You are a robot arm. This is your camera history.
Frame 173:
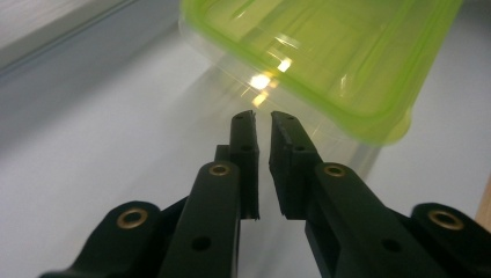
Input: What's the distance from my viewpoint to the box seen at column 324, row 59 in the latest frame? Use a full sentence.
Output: Along the camera's viewing axis, the box seen at column 324, row 59 in the latest frame is 174 mm out.
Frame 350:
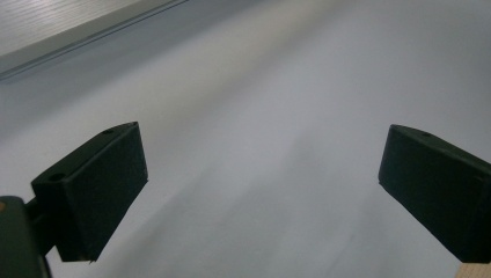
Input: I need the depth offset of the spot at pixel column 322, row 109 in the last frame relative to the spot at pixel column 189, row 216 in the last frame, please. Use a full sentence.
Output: Depth-wise, the spot at pixel column 322, row 109 in the last frame exceeds the spot at pixel column 189, row 216 in the last frame by 45 mm.
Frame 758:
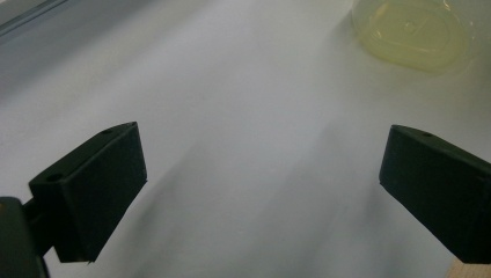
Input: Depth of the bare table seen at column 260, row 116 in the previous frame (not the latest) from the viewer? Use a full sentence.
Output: The bare table seen at column 260, row 116 in the previous frame (not the latest) sits 157 mm from the camera.
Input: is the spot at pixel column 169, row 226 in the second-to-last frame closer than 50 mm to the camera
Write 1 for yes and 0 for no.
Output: 0
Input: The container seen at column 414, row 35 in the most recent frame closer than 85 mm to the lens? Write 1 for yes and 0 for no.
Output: 0
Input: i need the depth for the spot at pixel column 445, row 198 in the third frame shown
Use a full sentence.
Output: The spot at pixel column 445, row 198 in the third frame shown has a depth from the camera of 67 mm.
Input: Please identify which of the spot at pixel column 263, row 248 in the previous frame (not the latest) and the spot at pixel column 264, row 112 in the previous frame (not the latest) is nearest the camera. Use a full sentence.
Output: Of the two, the spot at pixel column 263, row 248 in the previous frame (not the latest) and the spot at pixel column 264, row 112 in the previous frame (not the latest), the one nearest the camera is the spot at pixel column 263, row 248 in the previous frame (not the latest).
